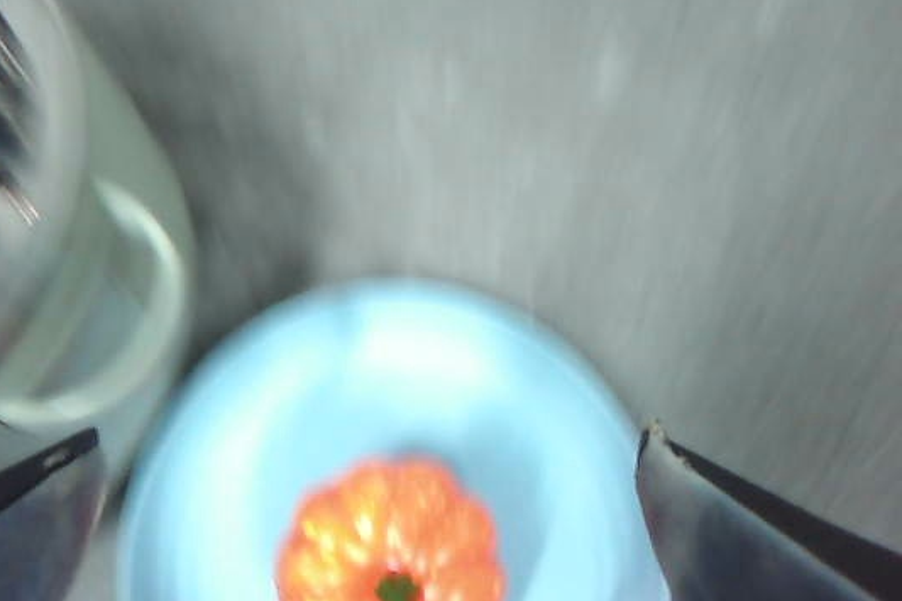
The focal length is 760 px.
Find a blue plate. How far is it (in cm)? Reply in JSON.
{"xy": [351, 373], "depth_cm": 32.6}
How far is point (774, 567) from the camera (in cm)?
9.4
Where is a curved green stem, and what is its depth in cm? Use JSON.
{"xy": [396, 591], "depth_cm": 24.1}
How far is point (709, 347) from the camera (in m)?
0.322
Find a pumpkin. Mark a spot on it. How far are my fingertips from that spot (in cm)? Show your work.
Where the fingertips would meet: pixel (373, 449), depth ≈ 13.4 cm
Pumpkin: pixel (388, 559), depth ≈ 24.5 cm
Forward = object depth - fingertip depth = 24.5 - 13.4 = 11.1 cm
Right of the fingertips ≈ 0.5 cm
Down from the fingertips ≈ 5.7 cm
Straight-line distance = √(forward² + right² + down²) = √(11.1² + 0.5² + 5.7²) = 12.5 cm
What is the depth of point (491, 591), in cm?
24.6
